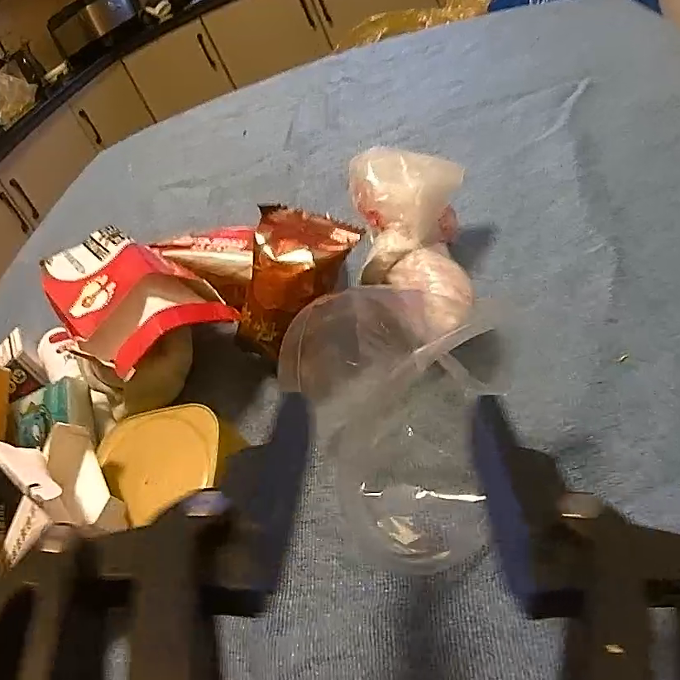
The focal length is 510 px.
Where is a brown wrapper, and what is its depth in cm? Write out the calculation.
Pixel: (302, 251)
Opposite edges: (277, 358), (313, 213)
Size in the image = sqrt((313 - 277)**2 + (358 - 213)**2) = 149 px
Real size ~ 5.9 cm
Distance from the camera = focal length * real size / size in the image = 510 * 5.9 / 149 = 20.2 cm
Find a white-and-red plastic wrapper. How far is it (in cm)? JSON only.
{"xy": [108, 288], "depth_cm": 19.6}
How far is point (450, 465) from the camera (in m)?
0.160
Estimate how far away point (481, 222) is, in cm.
25.0
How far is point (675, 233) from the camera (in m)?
0.202
